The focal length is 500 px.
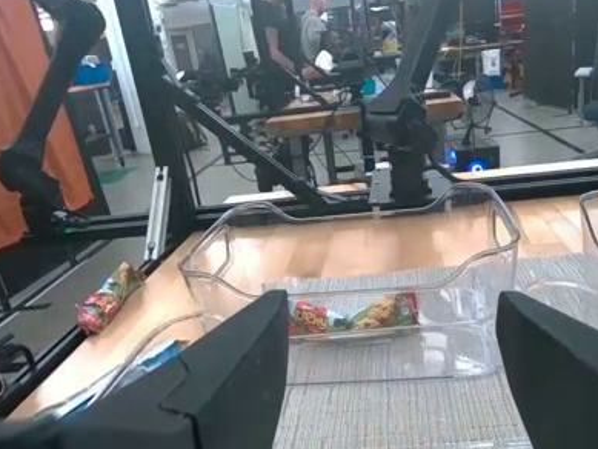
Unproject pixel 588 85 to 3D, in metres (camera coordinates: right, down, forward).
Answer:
(1.668, -0.806, 2.665)

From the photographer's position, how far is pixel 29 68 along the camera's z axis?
3.348 meters

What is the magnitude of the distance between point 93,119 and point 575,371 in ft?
14.760

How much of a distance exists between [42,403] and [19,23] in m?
3.569

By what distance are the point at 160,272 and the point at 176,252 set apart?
7.8 centimetres

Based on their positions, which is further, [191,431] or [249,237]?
[249,237]

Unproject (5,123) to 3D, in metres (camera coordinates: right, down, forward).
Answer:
(-1.694, -0.585, 3.047)

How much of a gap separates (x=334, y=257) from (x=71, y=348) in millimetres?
307

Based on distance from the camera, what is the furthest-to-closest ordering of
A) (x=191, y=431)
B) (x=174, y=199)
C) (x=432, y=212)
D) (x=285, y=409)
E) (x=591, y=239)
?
(x=174, y=199) → (x=432, y=212) → (x=591, y=239) → (x=285, y=409) → (x=191, y=431)

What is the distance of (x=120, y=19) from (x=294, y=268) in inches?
17.52

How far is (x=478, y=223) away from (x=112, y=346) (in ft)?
1.560

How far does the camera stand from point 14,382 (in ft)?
1.488

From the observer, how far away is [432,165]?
0.722 meters

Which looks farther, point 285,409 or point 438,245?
point 438,245

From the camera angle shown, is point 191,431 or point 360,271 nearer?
point 191,431

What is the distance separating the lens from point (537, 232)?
597mm

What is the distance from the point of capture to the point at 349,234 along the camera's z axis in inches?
27.43

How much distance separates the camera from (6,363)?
45.7 centimetres

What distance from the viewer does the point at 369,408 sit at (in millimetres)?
349

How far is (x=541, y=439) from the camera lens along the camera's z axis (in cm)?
8.1

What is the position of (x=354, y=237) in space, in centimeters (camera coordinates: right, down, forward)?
(7.9, 1.8, 68.6)

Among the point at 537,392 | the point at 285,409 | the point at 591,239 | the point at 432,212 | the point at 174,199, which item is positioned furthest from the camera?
the point at 174,199

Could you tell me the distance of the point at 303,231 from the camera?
2.435 ft
